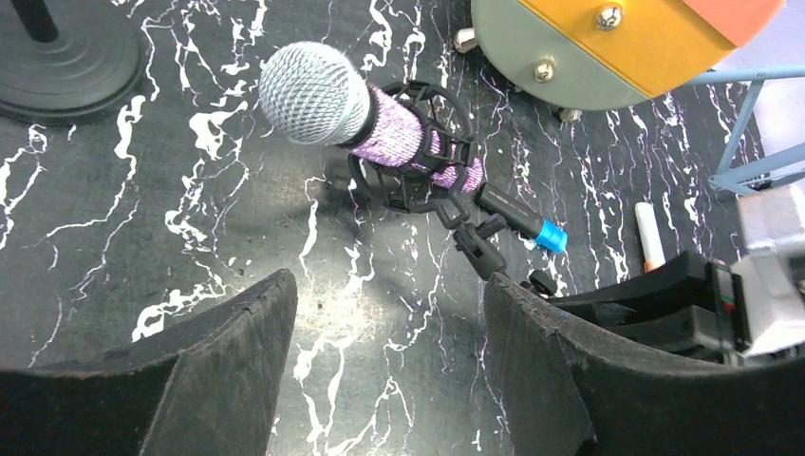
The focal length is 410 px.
**Question:** hmm, the purple microphone seen at [317, 99]... left of my hand or right?
**Answer:** Left

**Question:** Distance, please: fingertips to the round-based stand seen at [74, 66].
**Answer:** 0.282 m

**Question:** In this picture, how far from the camera is the purple microphone seen at [317, 99]?
**Answer:** 0.208 m

